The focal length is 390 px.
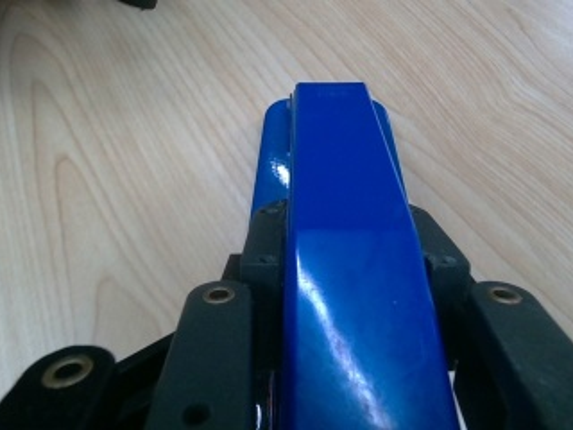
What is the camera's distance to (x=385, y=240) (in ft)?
0.255

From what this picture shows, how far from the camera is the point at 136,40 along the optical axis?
0.640 ft

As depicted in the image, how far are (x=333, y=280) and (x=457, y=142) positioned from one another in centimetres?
11.0

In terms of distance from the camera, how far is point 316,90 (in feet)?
0.422

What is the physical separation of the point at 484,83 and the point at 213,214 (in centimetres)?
13.3

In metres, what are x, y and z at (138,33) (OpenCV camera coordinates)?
(-0.074, -0.091, 0.198)

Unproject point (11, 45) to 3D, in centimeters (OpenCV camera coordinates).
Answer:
(-13.4, -8.3, 19.6)

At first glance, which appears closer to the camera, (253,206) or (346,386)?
(346,386)

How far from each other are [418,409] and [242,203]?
0.326 ft

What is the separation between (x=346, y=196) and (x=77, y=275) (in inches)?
3.86

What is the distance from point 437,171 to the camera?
148 mm

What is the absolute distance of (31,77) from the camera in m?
0.183

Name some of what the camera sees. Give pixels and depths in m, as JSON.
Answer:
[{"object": "stapler", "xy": [350, 242], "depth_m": 0.078}]

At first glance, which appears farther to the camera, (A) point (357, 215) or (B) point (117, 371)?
(A) point (357, 215)

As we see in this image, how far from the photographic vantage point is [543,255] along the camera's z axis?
12.8 centimetres

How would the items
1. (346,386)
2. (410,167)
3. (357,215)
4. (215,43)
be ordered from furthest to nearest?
(215,43)
(410,167)
(357,215)
(346,386)

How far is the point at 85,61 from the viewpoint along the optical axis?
0.617 ft

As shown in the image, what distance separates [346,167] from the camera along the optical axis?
93 millimetres
